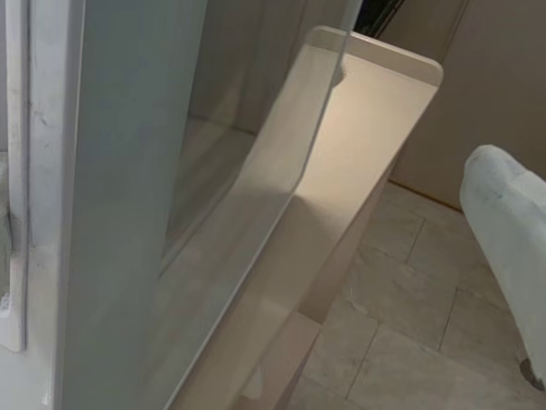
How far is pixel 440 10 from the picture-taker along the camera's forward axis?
1.97 meters

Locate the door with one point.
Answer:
[106, 138]

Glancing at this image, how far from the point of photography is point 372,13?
5.942 ft

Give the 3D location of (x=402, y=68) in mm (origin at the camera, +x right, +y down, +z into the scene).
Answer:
(178, -192, 850)

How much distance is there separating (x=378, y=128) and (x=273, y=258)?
30.3 cm

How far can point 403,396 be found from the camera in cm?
160.5

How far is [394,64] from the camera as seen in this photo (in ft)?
2.79

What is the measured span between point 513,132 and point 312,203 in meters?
1.74

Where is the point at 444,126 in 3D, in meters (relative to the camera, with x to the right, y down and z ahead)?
(0.594, -0.279, 2.161)

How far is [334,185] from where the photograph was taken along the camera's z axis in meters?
0.58

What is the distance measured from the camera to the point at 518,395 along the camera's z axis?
174.2cm

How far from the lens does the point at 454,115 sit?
212.6 centimetres

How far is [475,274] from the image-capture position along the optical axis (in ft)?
6.87

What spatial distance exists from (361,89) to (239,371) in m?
0.51

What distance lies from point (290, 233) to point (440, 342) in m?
1.43
